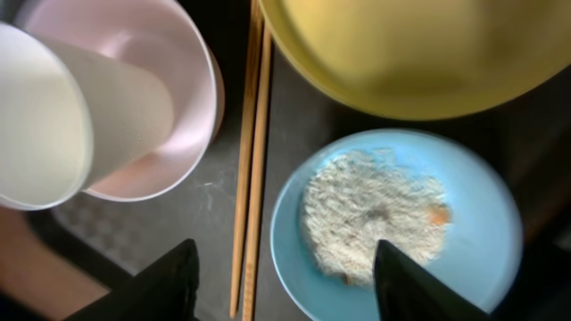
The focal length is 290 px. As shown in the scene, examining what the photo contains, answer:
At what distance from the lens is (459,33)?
163mm

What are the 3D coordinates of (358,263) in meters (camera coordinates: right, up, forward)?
(0.048, -0.067, 0.185)

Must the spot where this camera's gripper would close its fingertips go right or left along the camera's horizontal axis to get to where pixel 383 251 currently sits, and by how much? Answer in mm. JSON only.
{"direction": "right", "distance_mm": 29}

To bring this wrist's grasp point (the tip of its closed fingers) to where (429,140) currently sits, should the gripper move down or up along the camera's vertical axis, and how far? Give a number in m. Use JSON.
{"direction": "up", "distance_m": 0.044}

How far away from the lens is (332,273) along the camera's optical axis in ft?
0.613

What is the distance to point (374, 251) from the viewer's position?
0.599ft

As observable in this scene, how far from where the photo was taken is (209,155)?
0.660ft

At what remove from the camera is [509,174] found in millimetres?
175

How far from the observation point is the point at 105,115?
0.123 metres

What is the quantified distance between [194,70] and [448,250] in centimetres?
19.6

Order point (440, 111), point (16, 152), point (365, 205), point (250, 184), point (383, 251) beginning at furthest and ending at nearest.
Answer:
point (250, 184)
point (365, 205)
point (440, 111)
point (16, 152)
point (383, 251)

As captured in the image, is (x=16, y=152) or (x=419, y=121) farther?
(x=419, y=121)

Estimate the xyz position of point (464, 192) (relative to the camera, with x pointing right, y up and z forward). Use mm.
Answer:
(99, -18, 157)

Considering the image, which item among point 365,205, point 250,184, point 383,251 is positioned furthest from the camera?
point 250,184

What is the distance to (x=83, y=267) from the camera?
0.237 m

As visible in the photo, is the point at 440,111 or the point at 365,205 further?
the point at 365,205

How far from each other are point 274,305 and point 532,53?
22.8cm

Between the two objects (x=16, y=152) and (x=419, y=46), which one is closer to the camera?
(x=16, y=152)

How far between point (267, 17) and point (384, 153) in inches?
4.03

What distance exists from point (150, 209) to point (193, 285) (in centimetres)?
14.3

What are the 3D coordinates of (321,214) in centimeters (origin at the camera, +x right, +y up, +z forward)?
(2.4, -3.5, 18.3)

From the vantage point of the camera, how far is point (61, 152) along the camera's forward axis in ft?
0.389

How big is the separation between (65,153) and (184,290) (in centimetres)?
8.0

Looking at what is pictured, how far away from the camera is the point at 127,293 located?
0.063 metres

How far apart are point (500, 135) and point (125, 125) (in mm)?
209

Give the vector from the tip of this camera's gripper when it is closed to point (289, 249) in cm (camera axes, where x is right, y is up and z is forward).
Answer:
(0.4, -1.9, 7.8)

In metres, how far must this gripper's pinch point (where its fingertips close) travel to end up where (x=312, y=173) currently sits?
0.084
